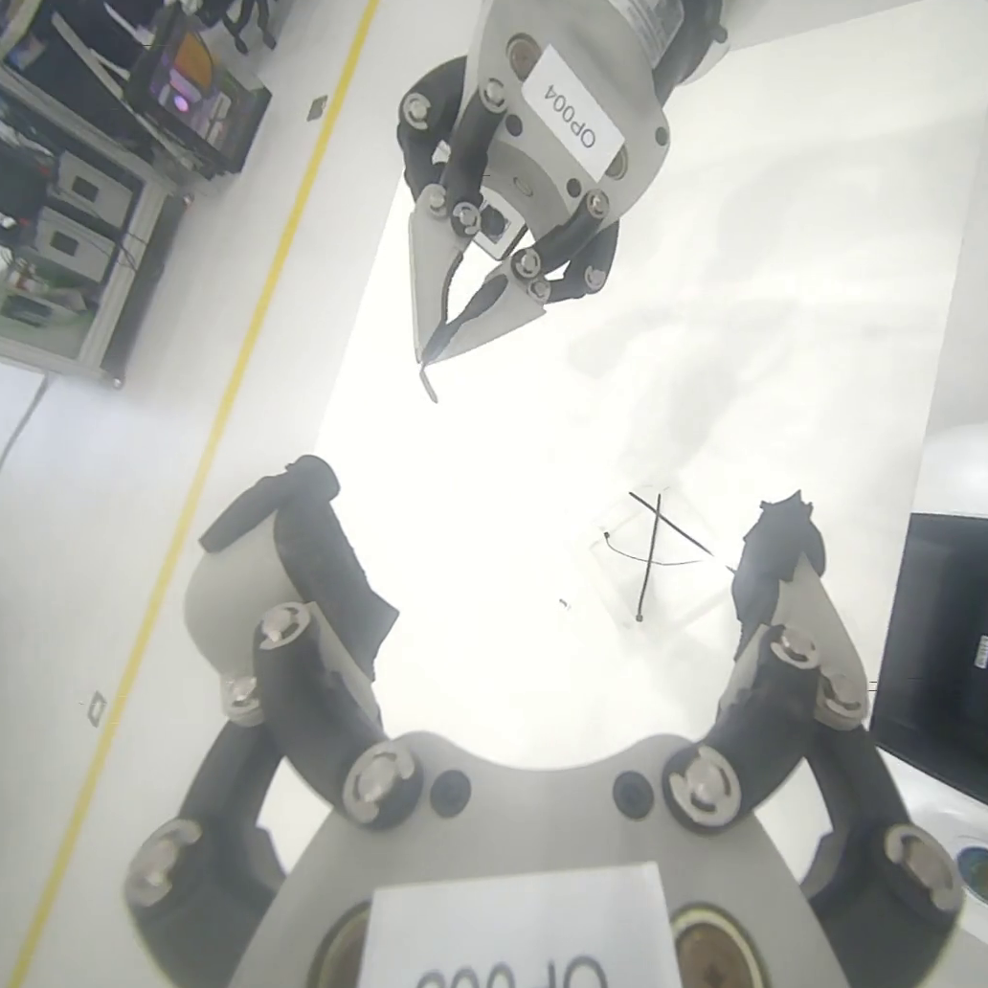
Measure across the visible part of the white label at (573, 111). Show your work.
Actual size ~ 1.7 cm
Opposite edges: (552, 130), (592, 96)
Size in pixels = sqrt((592 - 552)**2 + (130 - 96)**2) = 52 px
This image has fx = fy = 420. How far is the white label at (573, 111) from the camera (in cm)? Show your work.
Distance = focal length * actual size / size in pixels = 420 * 1.7 / 52 = 13.7 cm
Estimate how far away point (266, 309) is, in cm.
191.3
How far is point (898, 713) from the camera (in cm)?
55.4
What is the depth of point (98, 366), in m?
2.349
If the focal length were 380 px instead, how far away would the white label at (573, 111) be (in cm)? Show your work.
Distance = focal length * actual size / size in pixels = 380 * 1.7 / 52 = 12.4 cm
